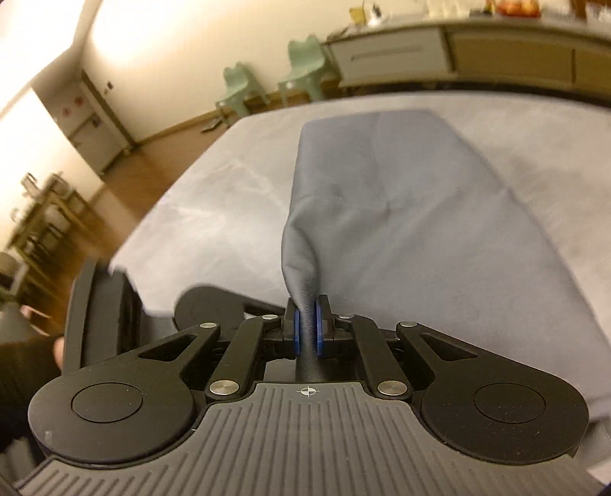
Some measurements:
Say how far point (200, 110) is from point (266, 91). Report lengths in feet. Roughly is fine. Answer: approximately 3 feet
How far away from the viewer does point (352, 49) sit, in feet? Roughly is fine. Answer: approximately 4 feet
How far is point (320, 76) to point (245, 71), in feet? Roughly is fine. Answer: approximately 3 feet
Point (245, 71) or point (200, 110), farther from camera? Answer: point (200, 110)
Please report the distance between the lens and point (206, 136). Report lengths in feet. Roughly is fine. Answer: approximately 8 feet
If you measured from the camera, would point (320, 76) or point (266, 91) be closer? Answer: point (320, 76)
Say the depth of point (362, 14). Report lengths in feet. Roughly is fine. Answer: approximately 4 feet
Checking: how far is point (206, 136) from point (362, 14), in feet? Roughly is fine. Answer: approximately 6 feet
